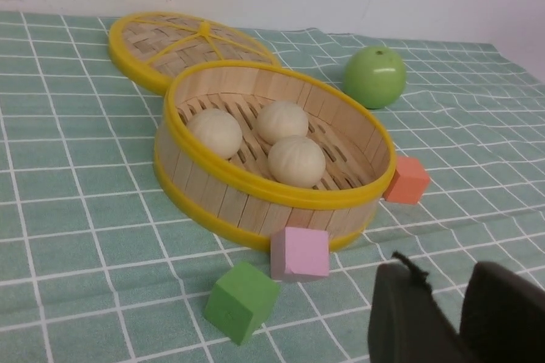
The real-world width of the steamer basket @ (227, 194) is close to 19.6 centimetres.
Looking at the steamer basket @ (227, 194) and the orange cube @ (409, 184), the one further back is the orange cube.
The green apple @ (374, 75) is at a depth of 69.1 centimetres.
